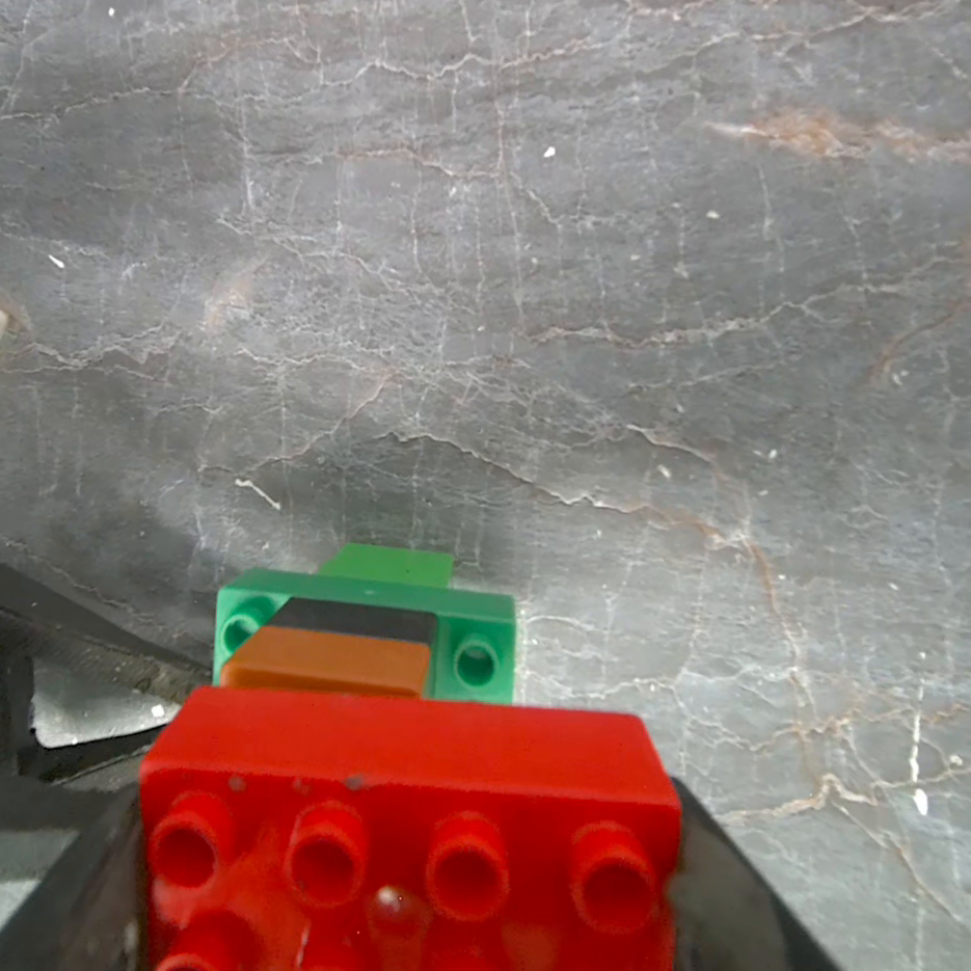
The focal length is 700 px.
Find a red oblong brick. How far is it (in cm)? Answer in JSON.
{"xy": [409, 757], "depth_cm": 8.5}
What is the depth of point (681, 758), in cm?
19.3
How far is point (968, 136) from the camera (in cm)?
18.1
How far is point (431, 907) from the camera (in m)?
0.082
